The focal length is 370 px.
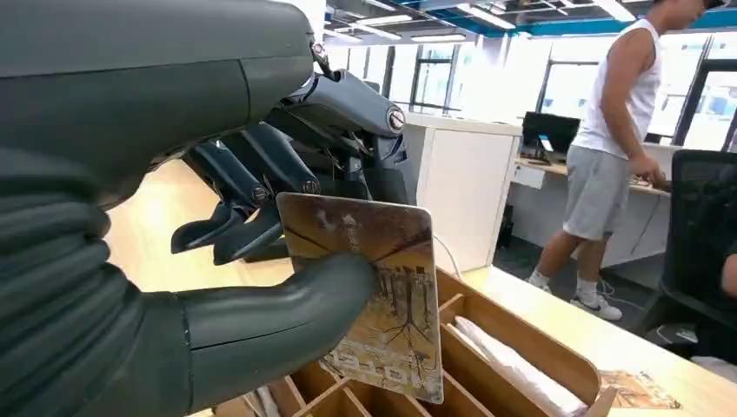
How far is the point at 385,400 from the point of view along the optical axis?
0.22 metres

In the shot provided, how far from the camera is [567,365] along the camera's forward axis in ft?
0.66

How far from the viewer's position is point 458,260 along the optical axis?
57.3 centimetres

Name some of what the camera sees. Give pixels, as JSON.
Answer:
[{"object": "card", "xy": [374, 304]}]
